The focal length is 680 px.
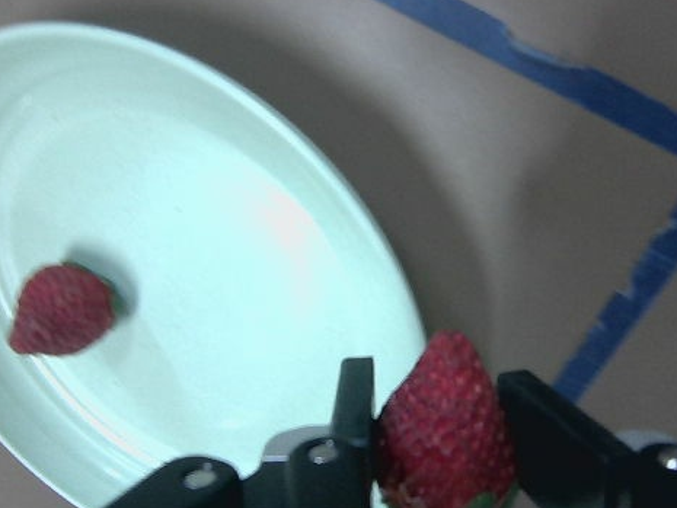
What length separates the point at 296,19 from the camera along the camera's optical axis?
18.6 cm

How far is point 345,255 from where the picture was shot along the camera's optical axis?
0.20 meters

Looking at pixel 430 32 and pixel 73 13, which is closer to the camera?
pixel 430 32

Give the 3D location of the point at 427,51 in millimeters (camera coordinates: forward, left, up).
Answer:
(176, -23, 53)

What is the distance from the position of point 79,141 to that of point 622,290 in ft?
0.56

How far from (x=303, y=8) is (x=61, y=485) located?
0.683 ft

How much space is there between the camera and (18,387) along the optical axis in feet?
0.92

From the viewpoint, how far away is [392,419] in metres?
0.13

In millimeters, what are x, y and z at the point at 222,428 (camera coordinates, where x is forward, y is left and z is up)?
(254, 42, -63)

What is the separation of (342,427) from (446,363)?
24mm

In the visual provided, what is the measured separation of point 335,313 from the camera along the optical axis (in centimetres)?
20.9

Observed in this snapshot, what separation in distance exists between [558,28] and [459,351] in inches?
3.34

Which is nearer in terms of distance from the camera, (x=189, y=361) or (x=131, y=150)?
(x=131, y=150)

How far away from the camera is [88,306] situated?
0.24 m

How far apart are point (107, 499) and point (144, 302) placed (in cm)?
8.9

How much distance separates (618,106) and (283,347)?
0.13 metres

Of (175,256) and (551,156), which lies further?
(175,256)

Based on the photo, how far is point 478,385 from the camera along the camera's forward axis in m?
0.13

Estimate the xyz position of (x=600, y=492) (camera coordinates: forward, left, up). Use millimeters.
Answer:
(100, -39, -36)

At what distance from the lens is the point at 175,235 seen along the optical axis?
0.743 feet

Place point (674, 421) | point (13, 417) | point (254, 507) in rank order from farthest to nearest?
point (13, 417)
point (674, 421)
point (254, 507)

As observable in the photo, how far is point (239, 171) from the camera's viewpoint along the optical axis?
0.667 ft

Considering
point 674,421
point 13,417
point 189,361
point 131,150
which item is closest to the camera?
point 674,421
